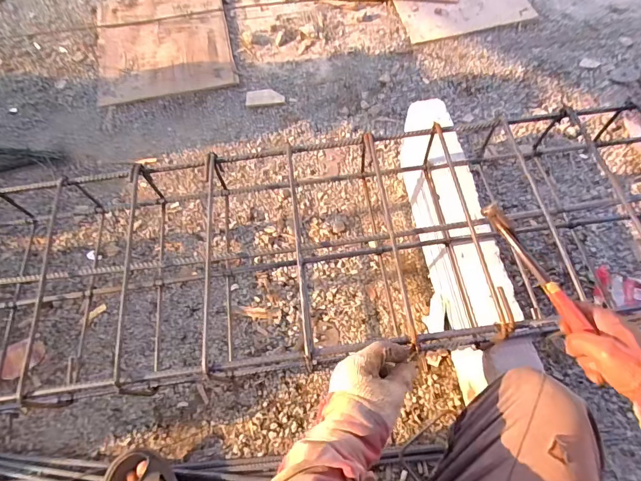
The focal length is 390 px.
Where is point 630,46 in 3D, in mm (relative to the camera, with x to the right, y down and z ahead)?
(829, -520, 1041)

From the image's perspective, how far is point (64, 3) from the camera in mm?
1143

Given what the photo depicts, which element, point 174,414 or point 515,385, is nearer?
point 515,385

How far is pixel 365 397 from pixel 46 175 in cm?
93.8

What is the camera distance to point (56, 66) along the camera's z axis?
3.458ft

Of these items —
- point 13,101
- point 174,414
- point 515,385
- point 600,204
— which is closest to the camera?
point 515,385

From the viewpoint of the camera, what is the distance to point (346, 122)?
1.000 metres

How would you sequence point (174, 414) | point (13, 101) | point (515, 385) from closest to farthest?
1. point (515, 385)
2. point (174, 414)
3. point (13, 101)

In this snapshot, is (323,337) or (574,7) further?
(574,7)

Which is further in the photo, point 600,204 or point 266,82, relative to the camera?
point 266,82

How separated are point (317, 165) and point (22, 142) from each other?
28.71 inches

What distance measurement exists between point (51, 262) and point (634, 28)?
158.8 cm

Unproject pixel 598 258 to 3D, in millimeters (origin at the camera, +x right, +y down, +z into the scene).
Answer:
(593, 38, 832)

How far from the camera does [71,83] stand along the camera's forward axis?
103.3cm

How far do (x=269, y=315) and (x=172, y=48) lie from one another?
78.2 cm

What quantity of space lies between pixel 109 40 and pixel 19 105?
290 mm

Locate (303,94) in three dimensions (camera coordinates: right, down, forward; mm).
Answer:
(-45, -390, 1043)

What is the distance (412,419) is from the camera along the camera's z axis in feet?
2.365

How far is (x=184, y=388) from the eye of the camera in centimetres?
75.8

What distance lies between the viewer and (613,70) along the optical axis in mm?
1021

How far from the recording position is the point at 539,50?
1.056 meters

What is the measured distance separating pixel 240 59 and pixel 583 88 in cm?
91.2

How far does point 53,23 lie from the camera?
112.0cm
